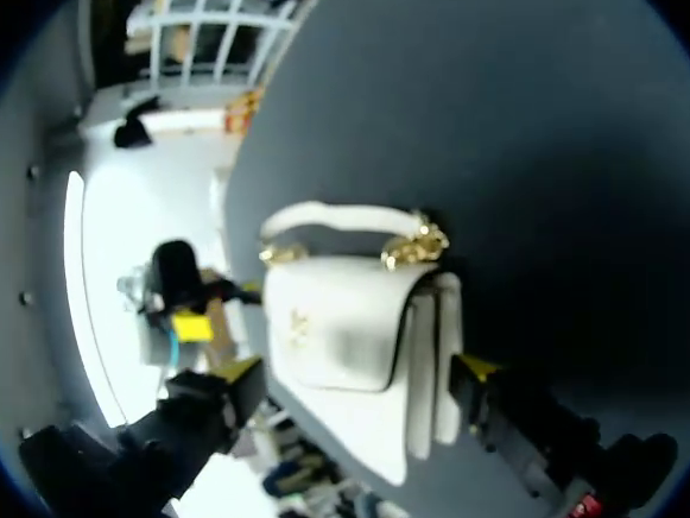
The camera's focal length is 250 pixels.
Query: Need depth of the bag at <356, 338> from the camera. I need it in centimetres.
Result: Maybe 12 centimetres.
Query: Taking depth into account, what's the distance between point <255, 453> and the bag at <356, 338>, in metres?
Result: roughly 3.35 metres
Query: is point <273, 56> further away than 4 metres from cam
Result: no
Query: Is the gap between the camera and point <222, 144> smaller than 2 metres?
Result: no
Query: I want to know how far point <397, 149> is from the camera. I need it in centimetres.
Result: 15 centimetres, roughly.
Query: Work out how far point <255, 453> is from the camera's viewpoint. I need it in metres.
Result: Estimated at 2.27 metres.
